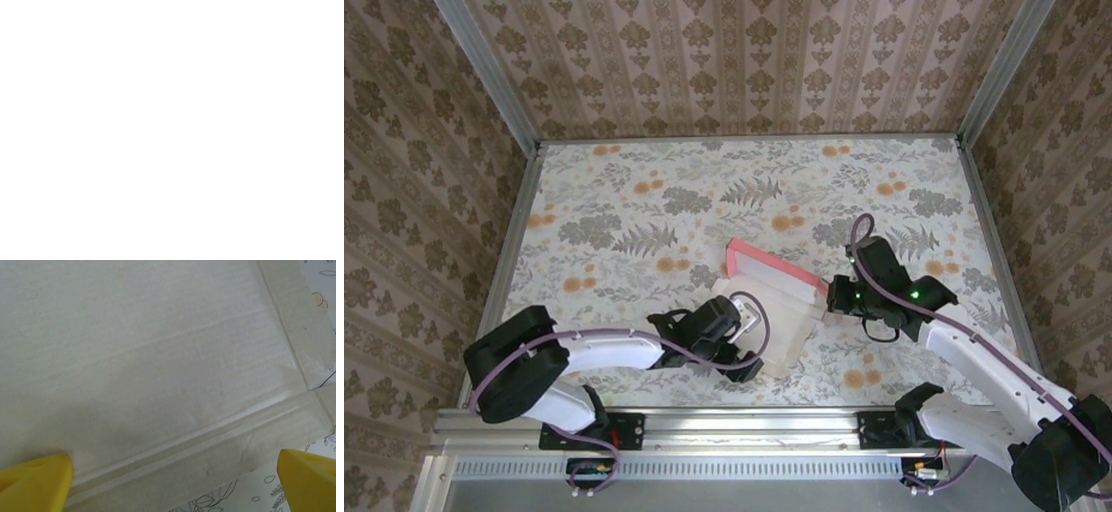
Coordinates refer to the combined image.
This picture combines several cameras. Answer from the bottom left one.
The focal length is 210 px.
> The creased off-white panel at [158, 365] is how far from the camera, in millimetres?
109 mm
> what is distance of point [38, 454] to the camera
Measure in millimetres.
96 mm
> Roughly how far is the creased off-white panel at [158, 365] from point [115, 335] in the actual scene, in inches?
1.1 in
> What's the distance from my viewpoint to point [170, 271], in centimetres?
11.6 cm
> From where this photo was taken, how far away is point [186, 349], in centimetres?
11.2 cm
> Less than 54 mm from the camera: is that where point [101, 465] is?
No
